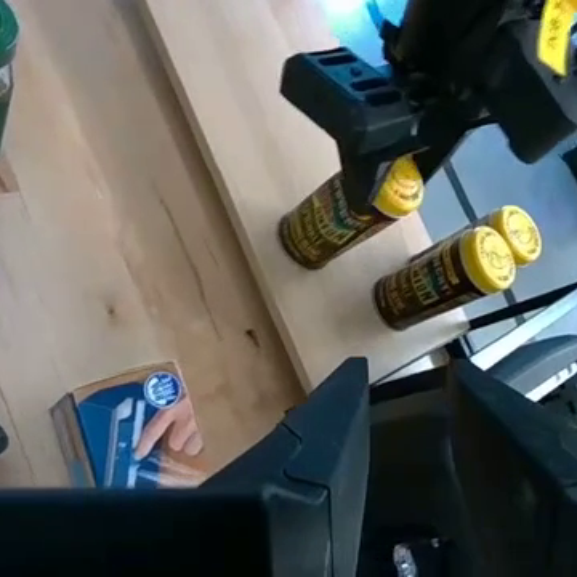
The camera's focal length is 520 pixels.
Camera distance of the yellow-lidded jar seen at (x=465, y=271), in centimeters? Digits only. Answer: 36.1
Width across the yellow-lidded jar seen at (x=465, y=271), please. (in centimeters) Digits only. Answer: 4.4
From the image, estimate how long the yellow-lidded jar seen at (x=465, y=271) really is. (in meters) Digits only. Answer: 0.114
